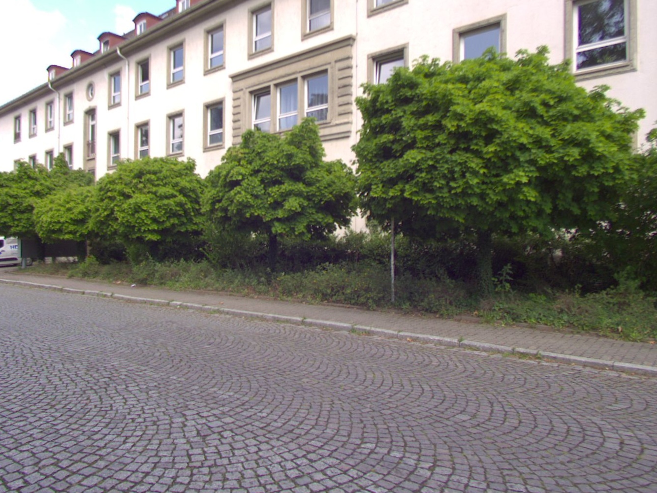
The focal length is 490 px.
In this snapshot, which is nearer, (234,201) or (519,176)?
(519,176)

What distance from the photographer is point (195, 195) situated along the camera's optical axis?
54.9ft

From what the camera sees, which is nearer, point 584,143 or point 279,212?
point 584,143

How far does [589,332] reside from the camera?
8515 millimetres

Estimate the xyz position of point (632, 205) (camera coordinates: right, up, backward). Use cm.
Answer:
(562, 76, -1002)

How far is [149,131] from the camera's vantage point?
2481 cm

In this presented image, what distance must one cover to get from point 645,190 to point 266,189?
25.7 ft

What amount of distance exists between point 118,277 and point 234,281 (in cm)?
584

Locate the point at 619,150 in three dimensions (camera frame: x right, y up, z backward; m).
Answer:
(4.65, 1.51, -8.59)

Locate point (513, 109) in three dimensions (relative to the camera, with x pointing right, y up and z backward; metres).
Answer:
(3.10, 2.27, -8.77)

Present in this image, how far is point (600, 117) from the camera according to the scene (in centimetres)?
911

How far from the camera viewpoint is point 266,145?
1264 cm

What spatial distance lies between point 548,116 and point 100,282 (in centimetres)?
1564

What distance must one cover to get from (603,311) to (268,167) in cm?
758

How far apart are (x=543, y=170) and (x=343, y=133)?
1003 cm

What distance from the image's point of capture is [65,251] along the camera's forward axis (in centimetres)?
2564

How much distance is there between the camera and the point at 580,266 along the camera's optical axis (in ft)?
41.9

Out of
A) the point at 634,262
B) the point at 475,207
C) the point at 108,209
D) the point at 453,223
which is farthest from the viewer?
the point at 108,209

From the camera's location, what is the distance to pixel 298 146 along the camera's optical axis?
12.9 meters

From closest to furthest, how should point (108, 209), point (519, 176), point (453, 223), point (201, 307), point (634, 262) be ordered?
point (519, 176) → point (453, 223) → point (634, 262) → point (201, 307) → point (108, 209)

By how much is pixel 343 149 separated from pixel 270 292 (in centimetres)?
691

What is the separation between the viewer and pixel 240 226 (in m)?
13.3

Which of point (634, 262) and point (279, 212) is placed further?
point (279, 212)
